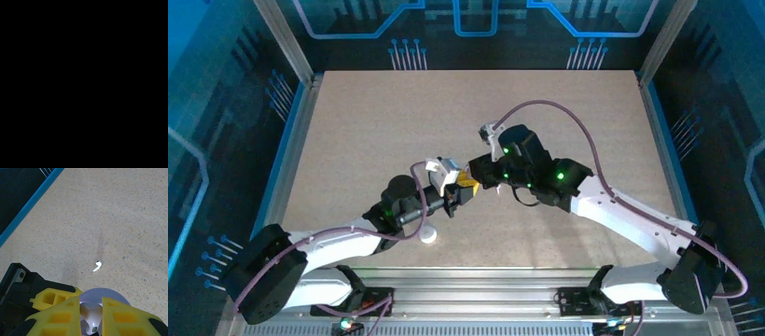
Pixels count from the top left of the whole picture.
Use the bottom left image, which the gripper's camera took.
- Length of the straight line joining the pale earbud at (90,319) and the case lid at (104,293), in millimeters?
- Roughly 24 millimeters
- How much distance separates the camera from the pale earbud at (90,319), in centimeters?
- Roughly 8.5 centimeters
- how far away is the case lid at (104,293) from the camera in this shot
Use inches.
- Roughly 4.1 inches
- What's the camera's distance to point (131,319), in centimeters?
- Roughly 6.8 centimeters
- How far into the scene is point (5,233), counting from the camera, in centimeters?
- Roughly 61.3 centimeters
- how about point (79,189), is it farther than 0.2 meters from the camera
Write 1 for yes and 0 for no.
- 1
